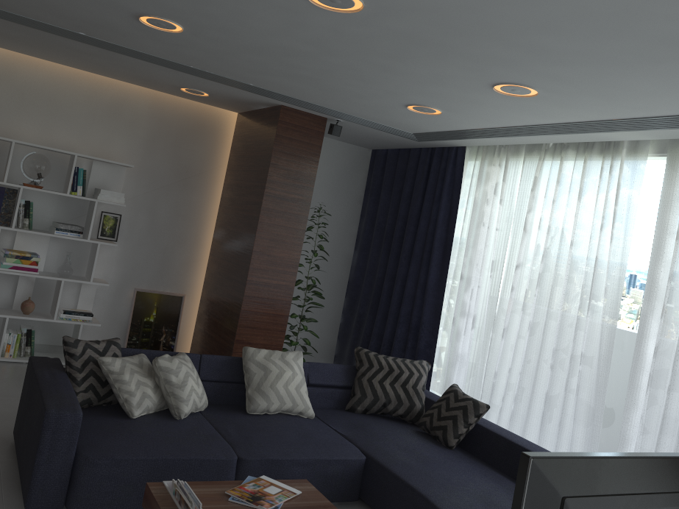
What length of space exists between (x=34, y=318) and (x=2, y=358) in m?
0.40

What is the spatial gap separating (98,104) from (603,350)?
464cm

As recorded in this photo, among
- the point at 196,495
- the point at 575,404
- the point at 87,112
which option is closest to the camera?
the point at 196,495

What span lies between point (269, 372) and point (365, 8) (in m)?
2.53

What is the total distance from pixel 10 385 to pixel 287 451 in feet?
7.98

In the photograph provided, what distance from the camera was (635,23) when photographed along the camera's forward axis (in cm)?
239

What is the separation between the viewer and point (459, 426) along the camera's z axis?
14.4ft

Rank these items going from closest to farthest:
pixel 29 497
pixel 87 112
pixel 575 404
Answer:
pixel 29 497 < pixel 575 404 < pixel 87 112

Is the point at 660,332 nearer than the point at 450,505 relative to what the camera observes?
No

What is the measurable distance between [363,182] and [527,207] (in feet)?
7.89

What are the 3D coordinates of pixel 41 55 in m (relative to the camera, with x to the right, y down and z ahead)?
(-2.48, -1.65, 5.25)

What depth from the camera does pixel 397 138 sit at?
6.06 metres

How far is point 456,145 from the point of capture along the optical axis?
5819 mm

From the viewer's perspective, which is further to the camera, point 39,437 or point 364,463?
point 364,463

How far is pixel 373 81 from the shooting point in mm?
4033

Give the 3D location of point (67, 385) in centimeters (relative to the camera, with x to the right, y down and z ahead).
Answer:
(-144, 69, 348)

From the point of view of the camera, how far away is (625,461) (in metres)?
1.12

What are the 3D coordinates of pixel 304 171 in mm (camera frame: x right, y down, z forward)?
(-301, -728, 5621)

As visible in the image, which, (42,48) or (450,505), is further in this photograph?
(42,48)

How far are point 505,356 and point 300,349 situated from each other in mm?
2517

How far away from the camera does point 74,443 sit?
10.4 ft

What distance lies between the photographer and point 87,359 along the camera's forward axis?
3781mm

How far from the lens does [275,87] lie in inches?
189
